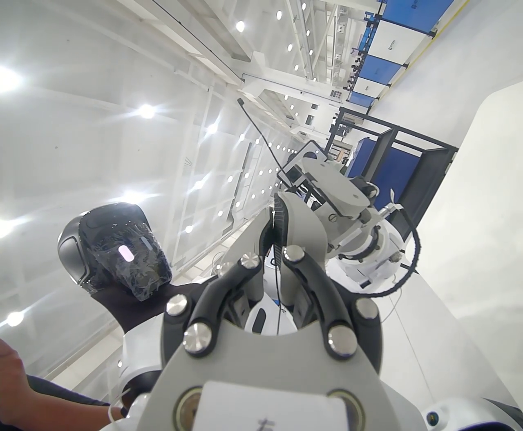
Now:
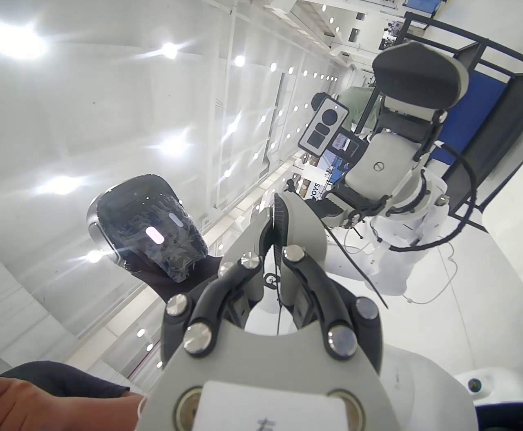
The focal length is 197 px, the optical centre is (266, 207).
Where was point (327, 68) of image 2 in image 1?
[288, 143]
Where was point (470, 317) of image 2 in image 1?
[424, 360]
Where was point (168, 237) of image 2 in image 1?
[138, 255]
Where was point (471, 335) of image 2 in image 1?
[429, 378]
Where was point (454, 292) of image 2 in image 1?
[408, 337]
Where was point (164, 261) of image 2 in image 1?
[131, 277]
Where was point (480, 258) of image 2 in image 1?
[423, 301]
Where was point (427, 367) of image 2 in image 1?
hidden
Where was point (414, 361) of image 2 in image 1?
hidden
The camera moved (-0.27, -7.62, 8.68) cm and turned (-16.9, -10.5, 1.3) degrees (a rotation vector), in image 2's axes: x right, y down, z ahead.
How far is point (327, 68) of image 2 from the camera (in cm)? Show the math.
Match in image 1: (288, 143)
Lens distortion: small
With the camera's turn undone = (288, 143) rotated by (16.9, 10.5, -1.3) degrees = (330, 64)
Disparity in y = 64 - 68 = -4 px, too small to triangulate
Depth by eye ~ 676.4 cm
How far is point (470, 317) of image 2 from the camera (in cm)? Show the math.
Match in image 1: (424, 360)
Lens distortion: too large to triangulate
Depth by eye ~ 110.2 cm
